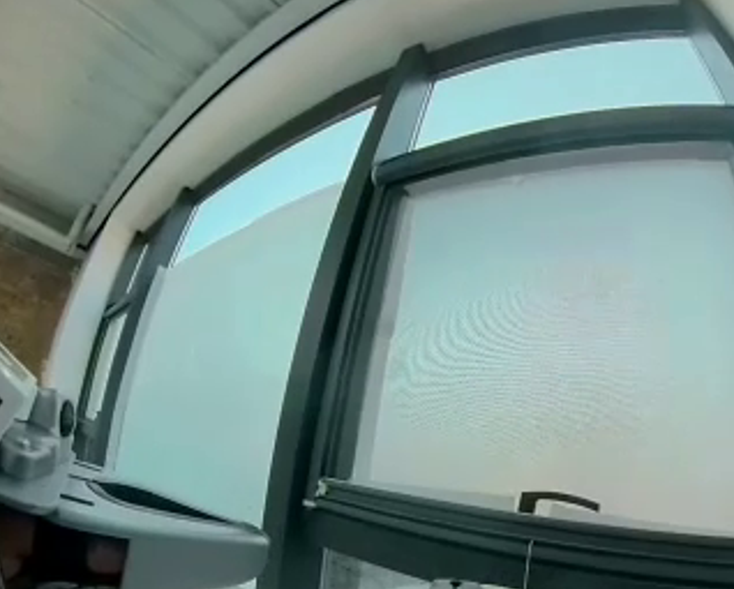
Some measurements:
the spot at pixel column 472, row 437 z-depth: 54.0 centimeters
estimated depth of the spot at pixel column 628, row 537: 27.9 centimeters
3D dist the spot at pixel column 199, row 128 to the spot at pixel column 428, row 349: 180.6 centimeters
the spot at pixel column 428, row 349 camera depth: 68.7 centimeters
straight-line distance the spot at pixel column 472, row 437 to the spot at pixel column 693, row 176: 69.4 centimeters
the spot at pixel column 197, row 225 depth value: 207.6 centimeters
